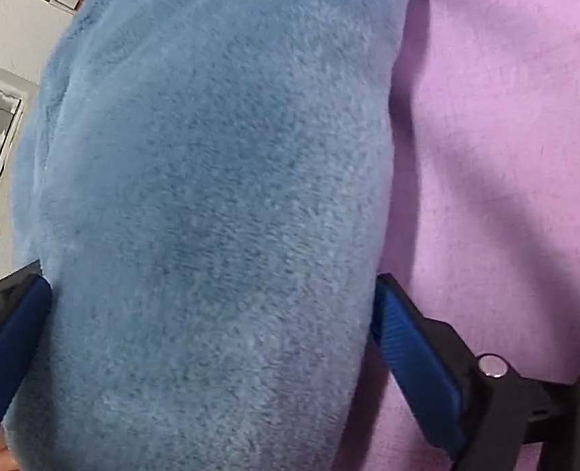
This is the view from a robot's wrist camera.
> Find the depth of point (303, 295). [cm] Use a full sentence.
Point (303, 295) has a depth from the camera of 9.5 centimeters.
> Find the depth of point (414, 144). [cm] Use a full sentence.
Point (414, 144) has a depth from the camera of 13.7 centimeters.
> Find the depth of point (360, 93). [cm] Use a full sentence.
Point (360, 93) has a depth from the camera of 10.8 centimeters.
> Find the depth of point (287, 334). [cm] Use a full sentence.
Point (287, 334) has a depth from the camera of 9.3 centimeters.
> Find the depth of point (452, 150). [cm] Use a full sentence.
Point (452, 150) has a depth from the camera of 12.6 centimeters.
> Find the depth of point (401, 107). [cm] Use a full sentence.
Point (401, 107) has a depth from the camera of 14.3 centimeters.
